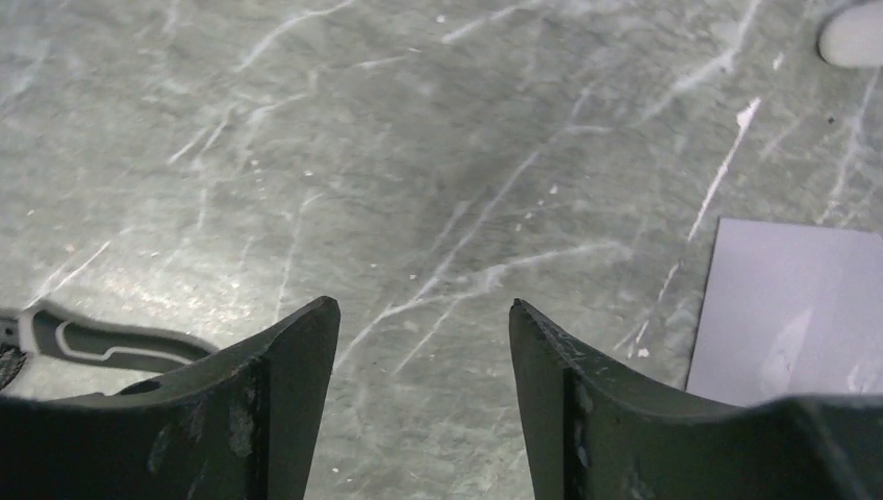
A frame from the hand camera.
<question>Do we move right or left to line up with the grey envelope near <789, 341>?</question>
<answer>Right.</answer>
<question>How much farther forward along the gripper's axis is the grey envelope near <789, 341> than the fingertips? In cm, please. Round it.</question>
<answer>7 centimetres.</answer>
